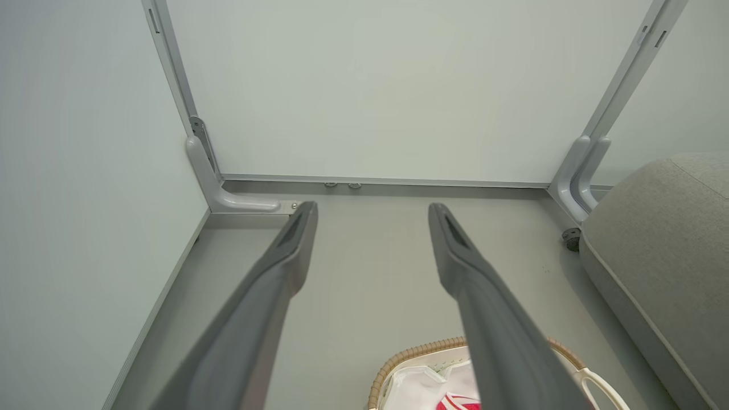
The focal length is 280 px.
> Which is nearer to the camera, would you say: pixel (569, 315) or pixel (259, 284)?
pixel (259, 284)
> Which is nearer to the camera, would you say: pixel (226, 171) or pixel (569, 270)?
pixel (569, 270)
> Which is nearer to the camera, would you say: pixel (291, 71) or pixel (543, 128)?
pixel (291, 71)
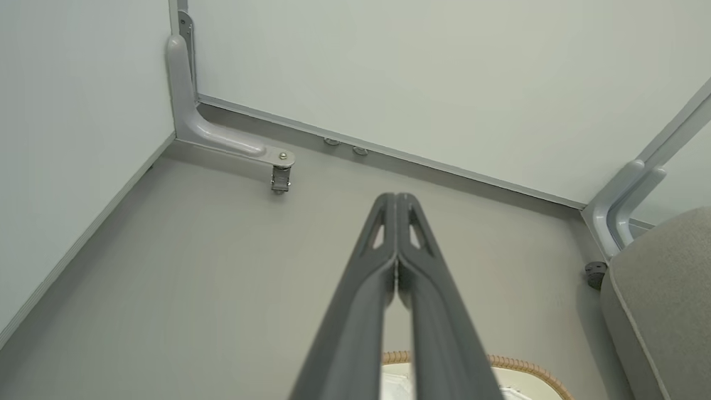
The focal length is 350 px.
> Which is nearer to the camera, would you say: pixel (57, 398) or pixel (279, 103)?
pixel (57, 398)
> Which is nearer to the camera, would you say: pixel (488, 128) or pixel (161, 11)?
pixel (161, 11)
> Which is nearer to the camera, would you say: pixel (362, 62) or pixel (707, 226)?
pixel (707, 226)
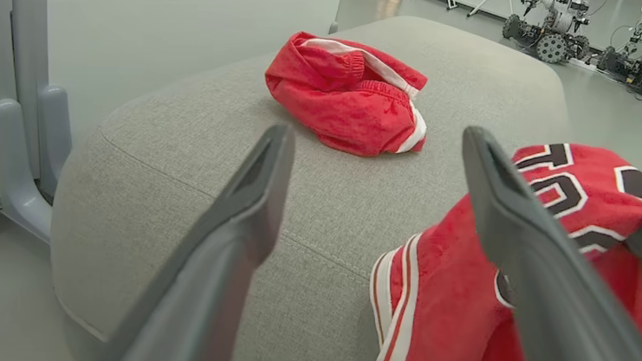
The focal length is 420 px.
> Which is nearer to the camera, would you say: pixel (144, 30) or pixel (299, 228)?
pixel (299, 228)
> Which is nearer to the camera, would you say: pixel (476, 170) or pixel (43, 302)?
pixel (476, 170)
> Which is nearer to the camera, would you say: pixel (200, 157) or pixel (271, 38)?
pixel (200, 157)
